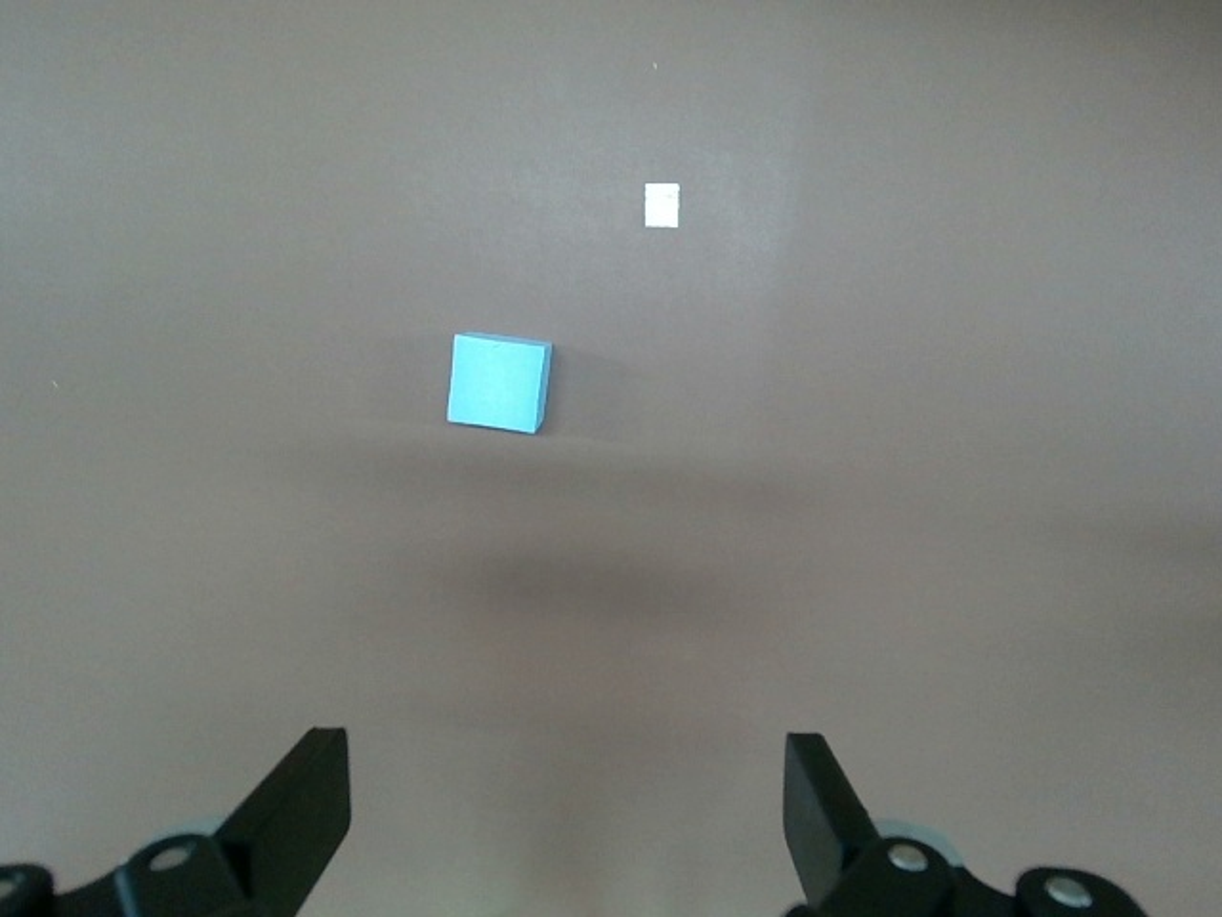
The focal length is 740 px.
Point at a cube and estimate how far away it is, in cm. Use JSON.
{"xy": [499, 383], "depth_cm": 50.8}
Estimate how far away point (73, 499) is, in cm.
57.7
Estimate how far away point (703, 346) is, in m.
0.550
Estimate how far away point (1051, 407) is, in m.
0.558
